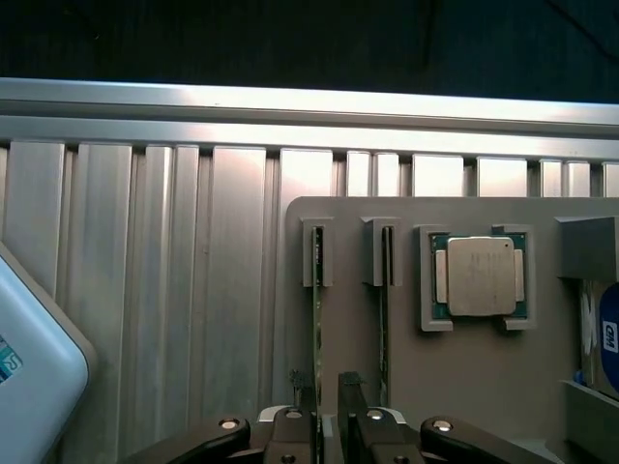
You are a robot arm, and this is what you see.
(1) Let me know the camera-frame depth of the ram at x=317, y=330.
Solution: Around 20.3 cm.
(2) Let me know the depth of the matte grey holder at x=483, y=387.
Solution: Around 21.7 cm.
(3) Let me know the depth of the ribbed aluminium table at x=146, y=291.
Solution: Around 22.2 cm.
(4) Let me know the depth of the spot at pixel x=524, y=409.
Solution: Around 21.8 cm.
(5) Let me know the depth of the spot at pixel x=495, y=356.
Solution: Around 21.8 cm.
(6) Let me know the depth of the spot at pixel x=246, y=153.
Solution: Around 22.8 cm.
